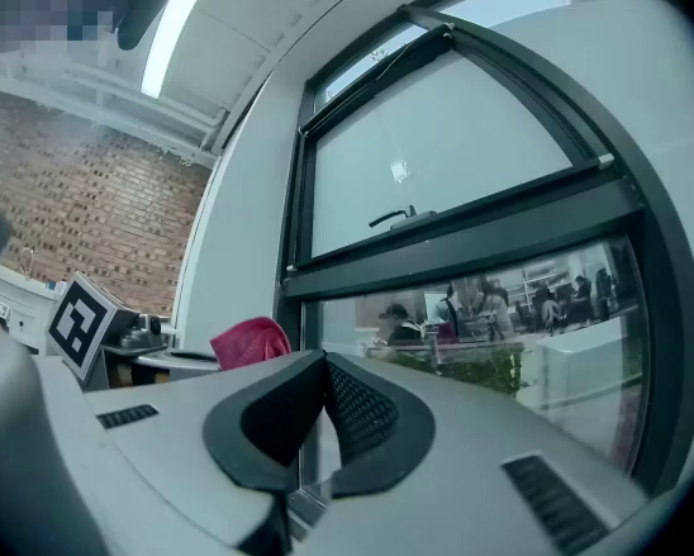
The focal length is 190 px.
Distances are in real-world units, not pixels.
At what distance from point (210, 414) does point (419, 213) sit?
485mm

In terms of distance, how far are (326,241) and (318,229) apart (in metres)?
0.07

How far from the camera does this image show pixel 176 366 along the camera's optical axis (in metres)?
0.11

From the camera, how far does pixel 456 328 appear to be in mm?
401

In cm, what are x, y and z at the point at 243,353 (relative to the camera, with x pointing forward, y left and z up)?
(13.1, 7.8, -6.0)

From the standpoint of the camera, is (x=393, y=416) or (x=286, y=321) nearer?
(x=393, y=416)

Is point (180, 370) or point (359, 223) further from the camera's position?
point (359, 223)

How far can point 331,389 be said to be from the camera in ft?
0.33

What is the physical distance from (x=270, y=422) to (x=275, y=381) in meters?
0.02

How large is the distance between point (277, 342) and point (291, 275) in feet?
1.55

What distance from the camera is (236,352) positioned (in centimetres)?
13.0

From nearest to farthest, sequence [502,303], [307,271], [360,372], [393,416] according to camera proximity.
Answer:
1. [393,416]
2. [360,372]
3. [502,303]
4. [307,271]

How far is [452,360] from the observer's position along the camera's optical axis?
39.0 cm

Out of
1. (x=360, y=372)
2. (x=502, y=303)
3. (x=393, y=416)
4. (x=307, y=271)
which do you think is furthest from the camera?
(x=307, y=271)

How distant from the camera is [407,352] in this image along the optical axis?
46.7 cm

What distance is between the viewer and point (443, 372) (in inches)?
15.52

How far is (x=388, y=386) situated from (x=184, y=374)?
0.479 ft

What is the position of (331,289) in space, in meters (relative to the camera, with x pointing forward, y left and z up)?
(0.483, 0.040, -0.030)

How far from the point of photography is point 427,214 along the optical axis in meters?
0.39

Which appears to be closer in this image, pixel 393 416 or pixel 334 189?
pixel 393 416

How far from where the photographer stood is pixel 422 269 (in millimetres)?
349

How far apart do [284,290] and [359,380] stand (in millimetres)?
569

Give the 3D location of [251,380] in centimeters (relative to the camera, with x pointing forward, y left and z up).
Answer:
(7.0, 3.9, -4.4)
